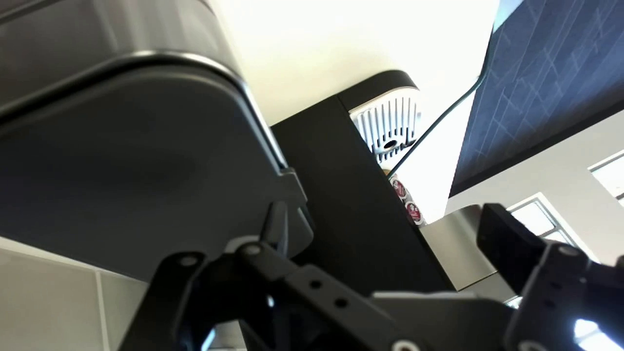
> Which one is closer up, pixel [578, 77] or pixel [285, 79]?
pixel [285, 79]
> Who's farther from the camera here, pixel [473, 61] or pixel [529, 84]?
pixel [529, 84]
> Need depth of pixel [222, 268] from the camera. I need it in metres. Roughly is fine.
0.1
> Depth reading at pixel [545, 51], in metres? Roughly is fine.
2.4
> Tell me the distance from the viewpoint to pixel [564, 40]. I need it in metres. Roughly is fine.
2.4
